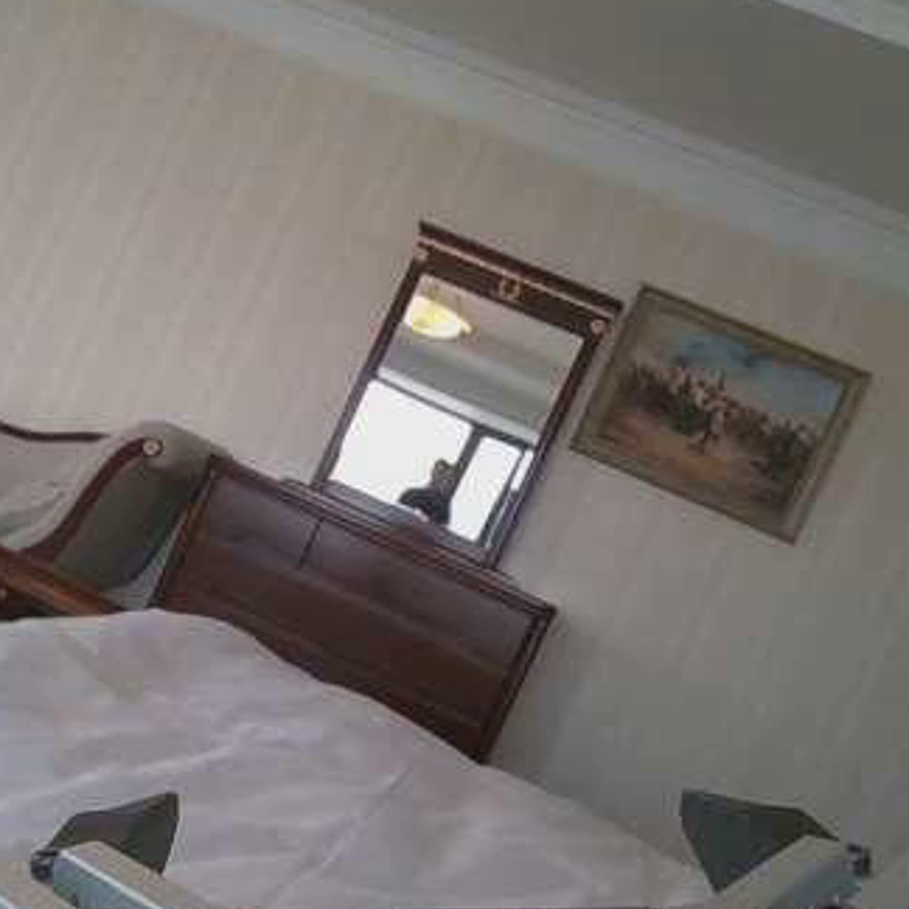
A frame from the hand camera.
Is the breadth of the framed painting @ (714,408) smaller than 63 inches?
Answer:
yes
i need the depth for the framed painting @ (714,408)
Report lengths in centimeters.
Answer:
Depth: 360.8 centimeters.
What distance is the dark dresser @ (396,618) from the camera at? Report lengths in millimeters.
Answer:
Estimated at 3279 millimeters.
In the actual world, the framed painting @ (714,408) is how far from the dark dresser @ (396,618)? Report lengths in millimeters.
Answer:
Best guess: 1282 millimeters.
